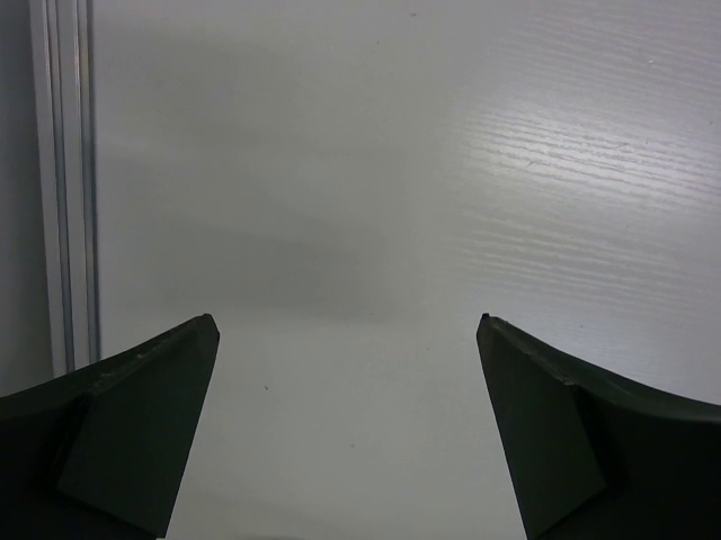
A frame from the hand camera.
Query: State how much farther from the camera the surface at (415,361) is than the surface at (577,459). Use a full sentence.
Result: Depth-wise, the surface at (415,361) exceeds the surface at (577,459) by 19.2 centimetres.
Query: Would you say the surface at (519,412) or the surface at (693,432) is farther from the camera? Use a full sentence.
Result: Between the surface at (519,412) and the surface at (693,432), the one lying at greater depth is the surface at (519,412).
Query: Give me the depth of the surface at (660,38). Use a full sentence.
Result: Looking through the camera, the surface at (660,38) is about 20.9 centimetres away.
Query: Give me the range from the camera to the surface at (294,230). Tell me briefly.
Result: The surface at (294,230) sits 25.1 centimetres from the camera.
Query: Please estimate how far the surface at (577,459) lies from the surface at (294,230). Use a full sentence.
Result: The surface at (294,230) lies at a distance from the surface at (577,459) of about 19.6 centimetres.
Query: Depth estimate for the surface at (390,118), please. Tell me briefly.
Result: The surface at (390,118) sits 22.9 centimetres from the camera.
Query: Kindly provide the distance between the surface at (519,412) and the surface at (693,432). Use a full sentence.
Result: The estimated distance from the surface at (693,432) to the surface at (519,412) is 6.0 centimetres.
